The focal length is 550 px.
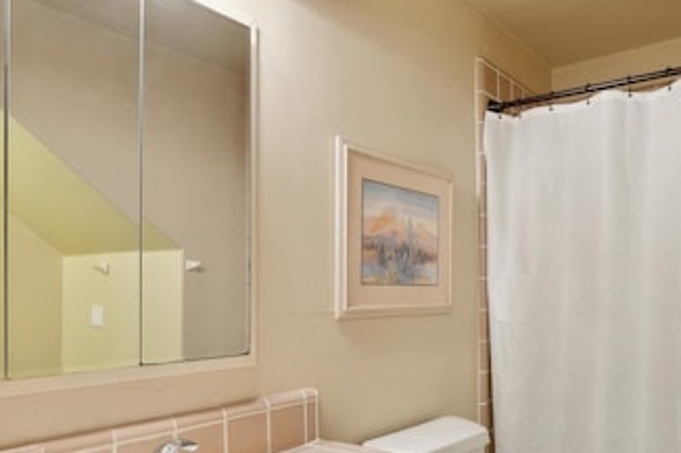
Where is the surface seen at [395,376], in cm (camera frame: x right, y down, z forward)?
(17, 46, 161)

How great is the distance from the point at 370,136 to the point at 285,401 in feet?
2.62

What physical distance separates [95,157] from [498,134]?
1452mm

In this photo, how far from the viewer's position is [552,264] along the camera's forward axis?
1.88 meters

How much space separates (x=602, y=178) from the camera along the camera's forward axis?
178 cm

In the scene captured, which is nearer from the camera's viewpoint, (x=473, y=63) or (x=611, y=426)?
(x=611, y=426)

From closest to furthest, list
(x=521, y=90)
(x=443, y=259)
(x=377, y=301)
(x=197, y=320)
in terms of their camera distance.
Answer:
1. (x=197, y=320)
2. (x=377, y=301)
3. (x=443, y=259)
4. (x=521, y=90)

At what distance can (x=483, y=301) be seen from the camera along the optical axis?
2043 mm

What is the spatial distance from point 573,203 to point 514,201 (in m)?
0.22

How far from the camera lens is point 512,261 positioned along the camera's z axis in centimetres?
197

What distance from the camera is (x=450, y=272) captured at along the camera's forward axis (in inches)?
73.1

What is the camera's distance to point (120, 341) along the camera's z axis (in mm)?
1043

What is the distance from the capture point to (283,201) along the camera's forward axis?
1.36 m

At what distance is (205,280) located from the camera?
1.19 metres

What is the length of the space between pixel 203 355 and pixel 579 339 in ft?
4.18

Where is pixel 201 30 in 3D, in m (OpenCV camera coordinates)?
(-0.28, -0.40, 1.27)

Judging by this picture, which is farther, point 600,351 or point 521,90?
point 521,90

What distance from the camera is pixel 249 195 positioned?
129 cm

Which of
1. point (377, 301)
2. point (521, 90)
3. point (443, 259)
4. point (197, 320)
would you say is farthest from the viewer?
point (521, 90)

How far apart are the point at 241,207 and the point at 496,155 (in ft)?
3.79

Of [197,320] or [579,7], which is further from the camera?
[579,7]

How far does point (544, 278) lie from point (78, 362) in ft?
4.90

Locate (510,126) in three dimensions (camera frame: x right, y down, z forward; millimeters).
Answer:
(647, -364, 2053)
